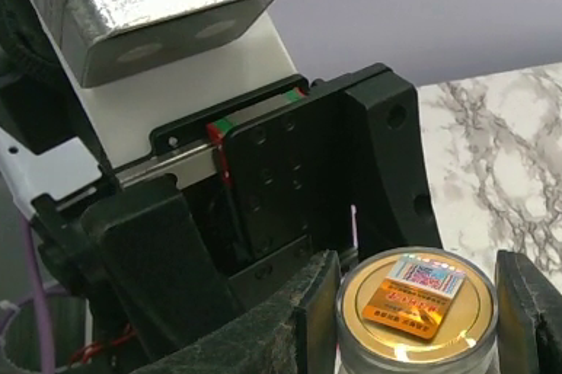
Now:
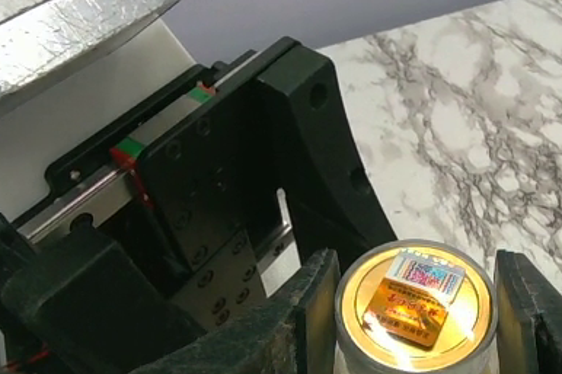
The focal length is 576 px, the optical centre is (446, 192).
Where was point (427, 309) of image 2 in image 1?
moved
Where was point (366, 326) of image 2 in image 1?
moved
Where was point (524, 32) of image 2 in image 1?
out of view
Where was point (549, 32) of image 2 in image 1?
out of view
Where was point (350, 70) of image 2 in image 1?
[422, 113]
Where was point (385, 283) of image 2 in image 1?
moved
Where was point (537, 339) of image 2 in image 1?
on the gripper
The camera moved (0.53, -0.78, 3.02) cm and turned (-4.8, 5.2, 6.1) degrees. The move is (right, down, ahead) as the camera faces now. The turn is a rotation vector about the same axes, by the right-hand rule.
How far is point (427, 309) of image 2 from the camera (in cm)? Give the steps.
In image 1: it moved, so can't triangulate
Depth ≈ 13.5 cm
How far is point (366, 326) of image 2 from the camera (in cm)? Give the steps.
In image 1: it moved, so can't triangulate
Depth ≈ 13.1 cm
